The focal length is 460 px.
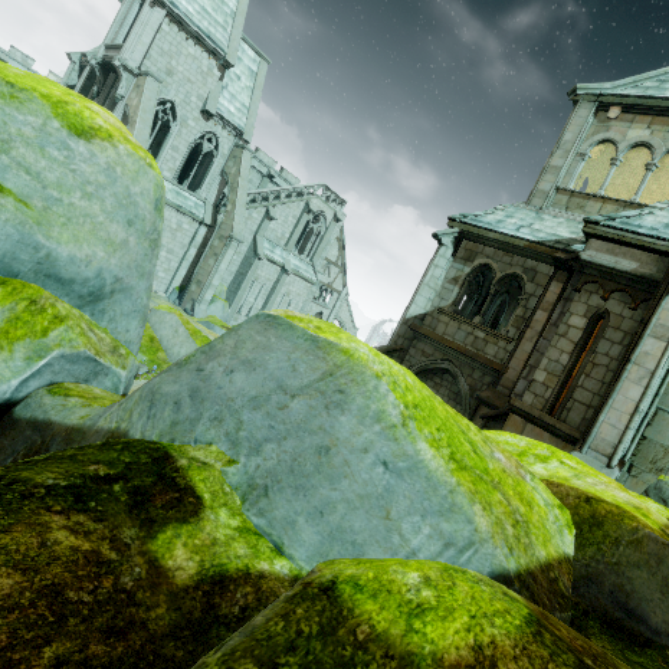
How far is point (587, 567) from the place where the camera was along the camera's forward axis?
272 cm

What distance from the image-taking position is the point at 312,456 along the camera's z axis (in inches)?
81.5

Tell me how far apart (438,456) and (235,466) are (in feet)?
3.02

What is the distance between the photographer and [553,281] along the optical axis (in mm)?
11881

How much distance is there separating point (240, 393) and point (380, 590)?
149 centimetres

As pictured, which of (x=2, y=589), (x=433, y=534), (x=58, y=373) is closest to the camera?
(x=2, y=589)

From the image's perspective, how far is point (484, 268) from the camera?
13.6 m

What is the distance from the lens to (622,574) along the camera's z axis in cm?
271

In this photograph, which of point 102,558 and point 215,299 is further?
point 215,299

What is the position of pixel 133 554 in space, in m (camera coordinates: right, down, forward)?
(-0.64, 0.71, 1.57)

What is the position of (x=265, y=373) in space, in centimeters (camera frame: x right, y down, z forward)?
(-34, 20, 236)

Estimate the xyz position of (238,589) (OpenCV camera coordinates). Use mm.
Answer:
(-320, 868, 1613)

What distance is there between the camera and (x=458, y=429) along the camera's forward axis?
2465 millimetres

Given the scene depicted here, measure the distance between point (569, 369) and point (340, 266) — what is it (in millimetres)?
41341

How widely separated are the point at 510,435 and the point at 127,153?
14.7 ft

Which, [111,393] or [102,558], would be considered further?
[111,393]

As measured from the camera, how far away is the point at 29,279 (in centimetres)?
374

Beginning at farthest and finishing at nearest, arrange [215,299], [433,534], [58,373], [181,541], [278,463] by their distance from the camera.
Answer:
[215,299] → [58,373] → [278,463] → [433,534] → [181,541]

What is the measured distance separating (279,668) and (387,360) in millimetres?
1799

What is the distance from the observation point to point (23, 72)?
420cm

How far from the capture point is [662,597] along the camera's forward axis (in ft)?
8.92

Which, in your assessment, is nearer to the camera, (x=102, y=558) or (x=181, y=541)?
(x=102, y=558)

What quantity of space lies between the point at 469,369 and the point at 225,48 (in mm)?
27741
